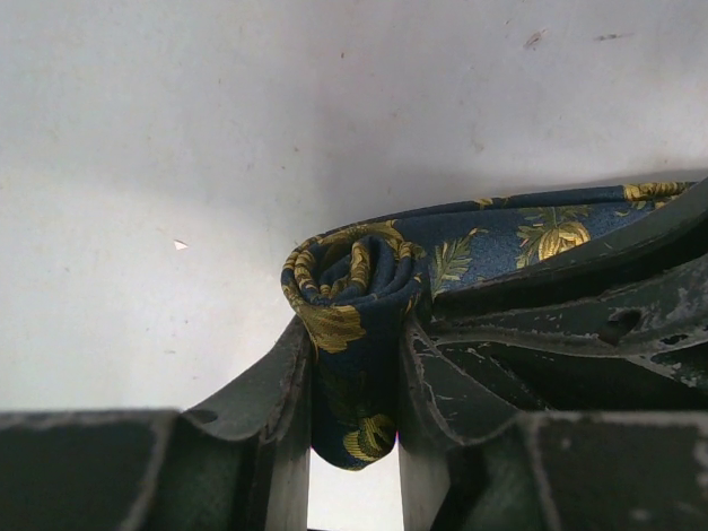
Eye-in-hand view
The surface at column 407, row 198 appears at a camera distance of 7.7 in.
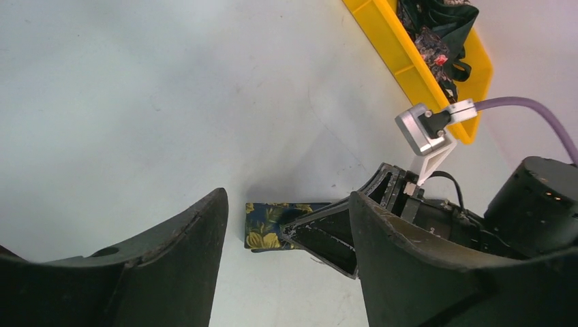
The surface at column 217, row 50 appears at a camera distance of 12.8 in.
